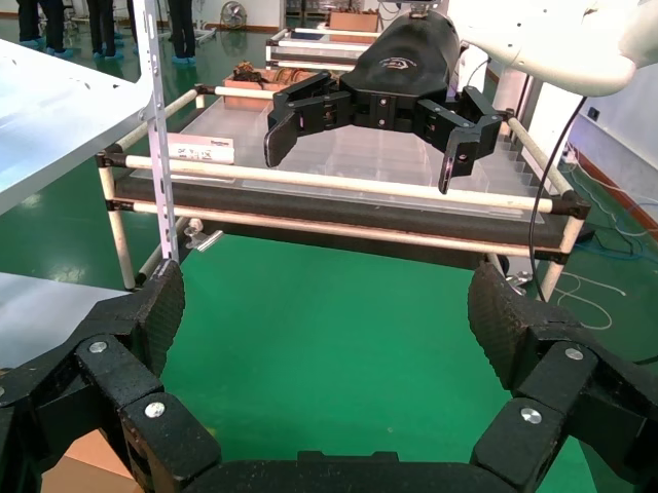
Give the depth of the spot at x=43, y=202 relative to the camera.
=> about 228.8 cm
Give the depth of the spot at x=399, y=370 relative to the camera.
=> about 59.6 cm
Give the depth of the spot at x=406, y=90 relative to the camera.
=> about 30.6 cm
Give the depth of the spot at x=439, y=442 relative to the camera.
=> about 51.4 cm
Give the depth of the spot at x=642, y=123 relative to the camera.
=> about 273.1 cm
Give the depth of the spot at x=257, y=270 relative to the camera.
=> about 74.0 cm
